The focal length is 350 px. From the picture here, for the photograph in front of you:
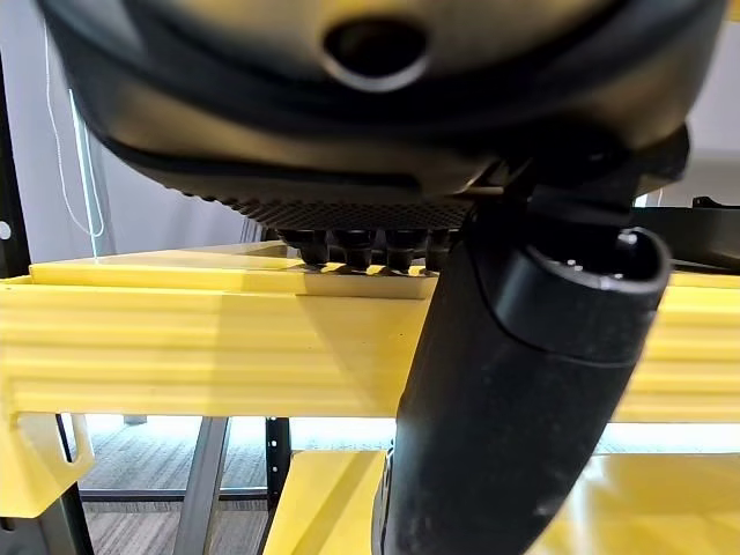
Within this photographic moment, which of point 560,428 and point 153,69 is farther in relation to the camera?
point 560,428

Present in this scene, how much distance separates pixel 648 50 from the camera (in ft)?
0.136

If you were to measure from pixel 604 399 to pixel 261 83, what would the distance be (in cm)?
7.6

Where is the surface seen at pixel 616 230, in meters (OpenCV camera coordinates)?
(0.041, -0.011, 0.061)

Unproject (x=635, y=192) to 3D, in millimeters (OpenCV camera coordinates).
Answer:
(44, -18, 60)

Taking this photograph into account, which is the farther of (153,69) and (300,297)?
(300,297)

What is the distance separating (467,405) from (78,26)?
78 mm

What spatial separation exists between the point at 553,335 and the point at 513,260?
1.5 cm

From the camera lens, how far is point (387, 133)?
51 mm

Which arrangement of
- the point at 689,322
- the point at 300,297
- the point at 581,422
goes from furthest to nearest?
the point at 689,322 → the point at 300,297 → the point at 581,422

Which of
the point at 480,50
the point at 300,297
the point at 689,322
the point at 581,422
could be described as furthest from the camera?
the point at 689,322

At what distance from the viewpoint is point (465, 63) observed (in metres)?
0.045

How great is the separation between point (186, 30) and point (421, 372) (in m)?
0.070

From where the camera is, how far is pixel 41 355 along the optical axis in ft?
0.358

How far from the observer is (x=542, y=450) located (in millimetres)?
66

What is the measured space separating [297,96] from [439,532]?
8.9 centimetres

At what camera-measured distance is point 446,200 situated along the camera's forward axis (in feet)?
0.227

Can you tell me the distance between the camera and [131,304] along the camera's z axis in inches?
4.20

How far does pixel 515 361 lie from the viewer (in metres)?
0.062

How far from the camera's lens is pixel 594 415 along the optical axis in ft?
0.208

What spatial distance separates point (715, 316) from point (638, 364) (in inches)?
1.18

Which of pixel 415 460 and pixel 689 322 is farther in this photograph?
pixel 689 322

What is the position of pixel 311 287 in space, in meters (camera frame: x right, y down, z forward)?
(-0.023, -0.002, 0.108)
